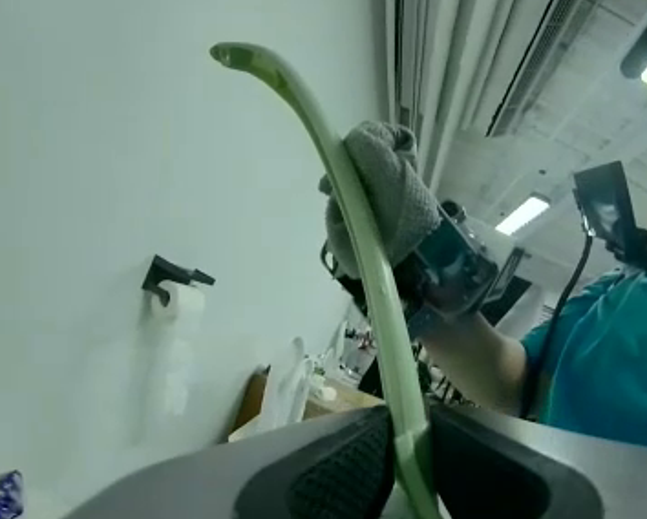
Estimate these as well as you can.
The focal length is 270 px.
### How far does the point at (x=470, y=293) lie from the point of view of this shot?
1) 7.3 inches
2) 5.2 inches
1

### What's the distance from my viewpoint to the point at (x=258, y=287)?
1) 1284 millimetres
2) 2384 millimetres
1

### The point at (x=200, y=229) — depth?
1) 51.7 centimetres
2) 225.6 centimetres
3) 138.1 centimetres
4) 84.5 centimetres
4

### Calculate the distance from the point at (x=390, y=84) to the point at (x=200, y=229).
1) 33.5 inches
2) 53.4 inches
2

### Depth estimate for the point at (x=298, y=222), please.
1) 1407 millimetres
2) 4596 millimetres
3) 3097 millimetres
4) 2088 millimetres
1

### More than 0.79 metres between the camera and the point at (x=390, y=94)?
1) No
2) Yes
2

